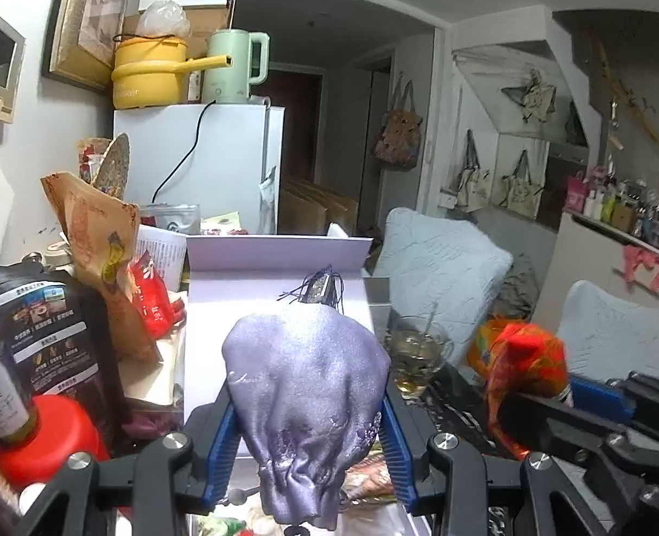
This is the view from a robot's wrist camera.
Can you tell me which is farther away, pixel (538, 139) or pixel (445, 83)?
Pixel (538, 139).
Depth comparison between pixel (145, 27) and pixel (517, 187): which is farther?
Pixel (517, 187).
What's the range from the camera to pixel (335, 136)? I need it in feet. A rough figure will do.
Roughly 11 feet.
